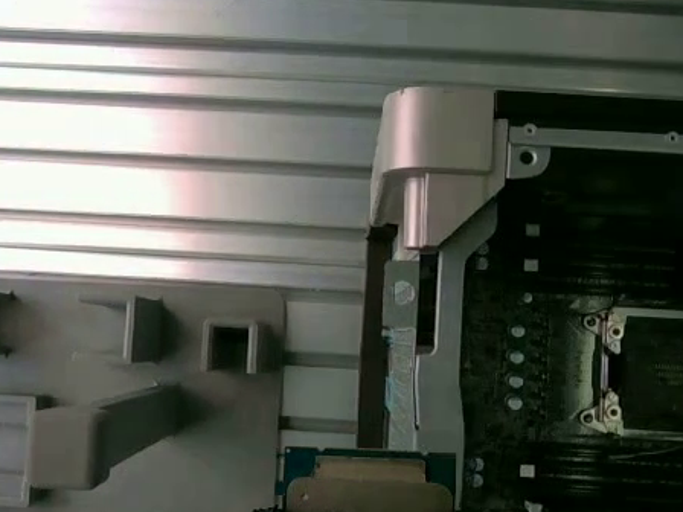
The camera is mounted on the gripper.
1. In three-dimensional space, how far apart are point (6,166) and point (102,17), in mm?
Close to 116 mm.
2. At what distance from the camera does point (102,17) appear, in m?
I'd estimate 0.40 m.
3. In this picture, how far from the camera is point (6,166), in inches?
I'd say 15 in.
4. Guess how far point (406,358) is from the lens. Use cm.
Somewhere near 25 cm.
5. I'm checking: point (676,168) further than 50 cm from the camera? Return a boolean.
false
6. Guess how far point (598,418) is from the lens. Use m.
It's 0.34 m away.
